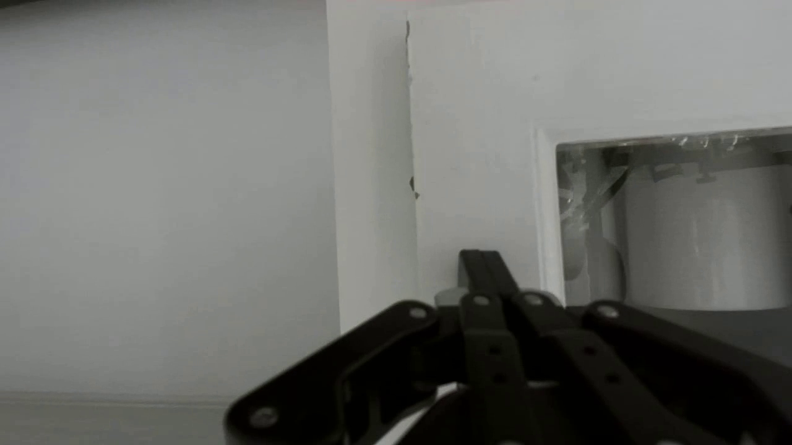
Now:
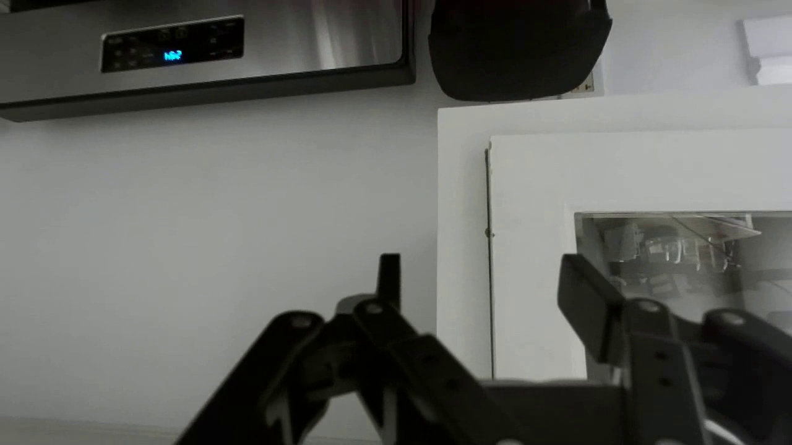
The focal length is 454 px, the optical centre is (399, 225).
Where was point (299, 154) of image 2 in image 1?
[209, 56]
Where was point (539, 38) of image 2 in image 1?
out of view
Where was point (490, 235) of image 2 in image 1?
[417, 188]
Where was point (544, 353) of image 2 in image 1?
hidden
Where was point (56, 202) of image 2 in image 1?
out of view
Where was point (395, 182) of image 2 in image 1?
[335, 85]
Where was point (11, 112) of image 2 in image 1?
out of view
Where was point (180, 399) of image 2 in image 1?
[117, 363]
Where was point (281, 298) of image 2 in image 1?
[212, 242]
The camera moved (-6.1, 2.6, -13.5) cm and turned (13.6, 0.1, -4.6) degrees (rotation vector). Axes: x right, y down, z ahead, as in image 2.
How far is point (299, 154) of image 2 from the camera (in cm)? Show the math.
In image 1: (209, 56)
Lens distortion: small
Corrected for the turn = (209, 56) rotated by (-13.6, -0.1, 4.6) degrees = (229, 157)
Shift in x = 229 - 299 = -70 px
Pixels from centre = 229 - 399 = -170 px
Depth = (focal length * move right - pixels from centre * move ahead) / shift = (454 * (-6.1) - (-170) * (-13.5)) / (-70) = (-2769.4 - 2295) / (-70) = -5064.4 / (-70) = 72.3 cm
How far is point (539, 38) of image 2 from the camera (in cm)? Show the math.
In image 1: out of view, so can't triangulate
Depth ≈ 53.1 cm
